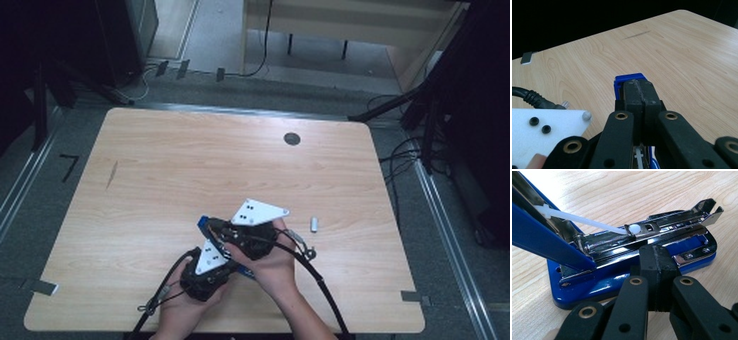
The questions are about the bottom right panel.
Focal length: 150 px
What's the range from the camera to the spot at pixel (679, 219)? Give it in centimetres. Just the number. 11.7
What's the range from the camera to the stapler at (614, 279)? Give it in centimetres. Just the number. 10.5
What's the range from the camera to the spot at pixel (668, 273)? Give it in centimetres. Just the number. 6.9
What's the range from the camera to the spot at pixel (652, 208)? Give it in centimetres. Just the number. 16.8
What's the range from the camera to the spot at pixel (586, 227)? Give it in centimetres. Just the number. 14.4
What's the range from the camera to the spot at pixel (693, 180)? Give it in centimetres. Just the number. 20.7
